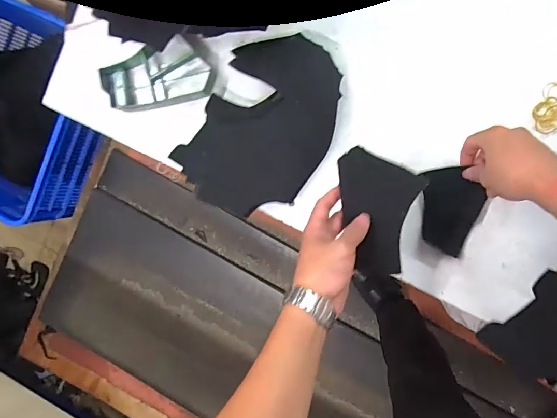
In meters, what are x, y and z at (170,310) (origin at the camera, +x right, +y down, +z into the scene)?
(-0.353, 0.332, 1.265)

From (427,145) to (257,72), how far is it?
0.263 metres

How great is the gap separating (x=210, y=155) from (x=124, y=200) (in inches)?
31.60

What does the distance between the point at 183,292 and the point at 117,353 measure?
0.350 metres

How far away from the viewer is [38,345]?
1409 mm

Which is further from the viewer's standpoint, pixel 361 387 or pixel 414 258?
pixel 361 387

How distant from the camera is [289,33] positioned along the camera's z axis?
1.754ft

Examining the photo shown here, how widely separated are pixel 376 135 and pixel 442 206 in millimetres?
134

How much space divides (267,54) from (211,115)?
11.7 cm

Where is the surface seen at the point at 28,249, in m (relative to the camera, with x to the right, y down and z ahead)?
(-0.949, 0.154, 1.474)

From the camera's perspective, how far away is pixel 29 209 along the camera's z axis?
3.746ft

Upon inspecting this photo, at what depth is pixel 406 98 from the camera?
0.549 m

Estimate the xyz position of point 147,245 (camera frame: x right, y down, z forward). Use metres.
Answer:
(-0.432, 0.121, 1.278)

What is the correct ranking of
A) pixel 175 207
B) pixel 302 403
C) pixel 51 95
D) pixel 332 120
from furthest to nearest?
1. pixel 175 207
2. pixel 51 95
3. pixel 332 120
4. pixel 302 403

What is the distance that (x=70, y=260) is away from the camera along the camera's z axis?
1.293m

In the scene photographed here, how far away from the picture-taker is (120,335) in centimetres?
134.3

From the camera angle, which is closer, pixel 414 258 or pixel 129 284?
pixel 414 258

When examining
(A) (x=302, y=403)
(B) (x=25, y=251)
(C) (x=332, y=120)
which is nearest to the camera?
(A) (x=302, y=403)

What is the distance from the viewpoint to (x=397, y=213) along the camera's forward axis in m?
0.453

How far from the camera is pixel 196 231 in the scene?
4.096 feet

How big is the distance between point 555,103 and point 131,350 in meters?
1.375

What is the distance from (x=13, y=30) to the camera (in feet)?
3.609

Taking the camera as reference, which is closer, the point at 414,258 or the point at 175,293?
the point at 414,258
